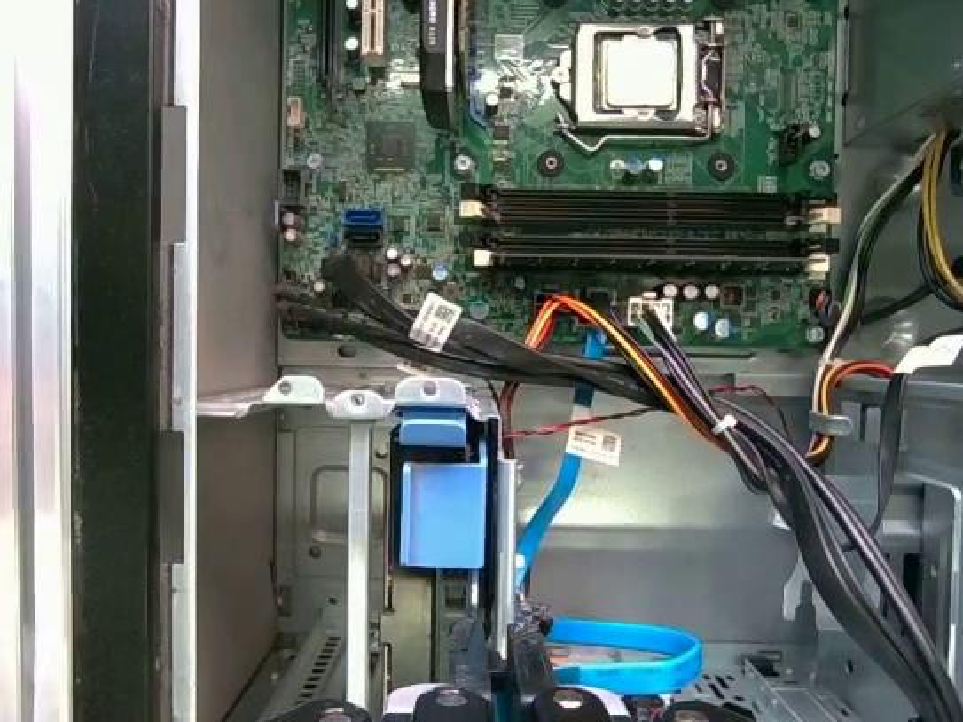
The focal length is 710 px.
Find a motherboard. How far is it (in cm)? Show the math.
Position in the image: (527, 123)
Edge pixels: (285, 142), (834, 145)
Size in the image = sqrt((834 - 285)^2 + (145 - 142)^2) = 549 px
Real size ≈ 24.3 cm
Distance = focal length * real size / size in the image = 710 * 24.3 / 549 = 31.4 cm
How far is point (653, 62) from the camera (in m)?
0.303
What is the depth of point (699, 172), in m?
0.307
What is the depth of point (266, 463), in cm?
31.4
